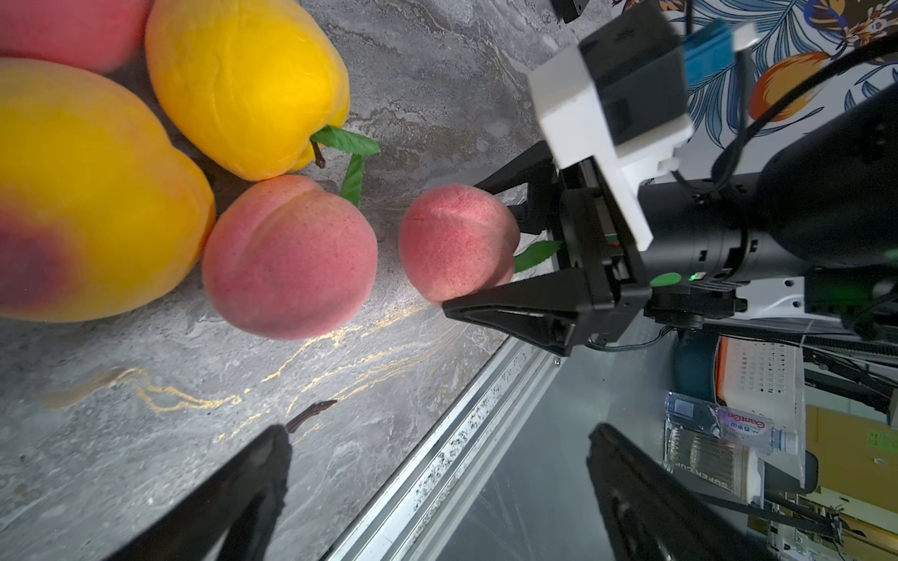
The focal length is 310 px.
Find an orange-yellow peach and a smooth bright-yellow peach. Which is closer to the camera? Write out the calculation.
Orange-yellow peach: pixel (83, 193), depth ≈ 9.3 cm
Smooth bright-yellow peach: pixel (248, 82), depth ≈ 12.1 cm
Compare the depths: 9.3 < 12.1
Closer to the camera: orange-yellow peach
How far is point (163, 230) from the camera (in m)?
0.110
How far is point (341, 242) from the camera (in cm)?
14.2
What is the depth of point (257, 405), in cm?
18.5
